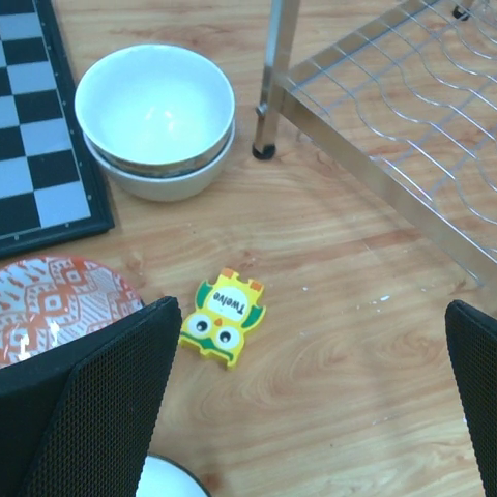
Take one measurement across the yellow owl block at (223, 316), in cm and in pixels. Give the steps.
True size ≈ 6.3 cm
Edges: (206, 356), (240, 281)
Apparent size = sqrt((240 - 206)^2 + (356 - 281)^2) = 82 px
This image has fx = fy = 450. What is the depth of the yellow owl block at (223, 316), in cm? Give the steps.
Depth = focal length * true size / apparent size = 450 * 6.3 / 82 = 34.6 cm
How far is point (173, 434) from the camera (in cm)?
31.0
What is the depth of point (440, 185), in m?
0.46
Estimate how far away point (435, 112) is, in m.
0.51
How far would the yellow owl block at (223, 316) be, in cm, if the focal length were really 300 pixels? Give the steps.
Depth = focal length * true size / apparent size = 300 * 6.3 / 82 = 23.0 cm
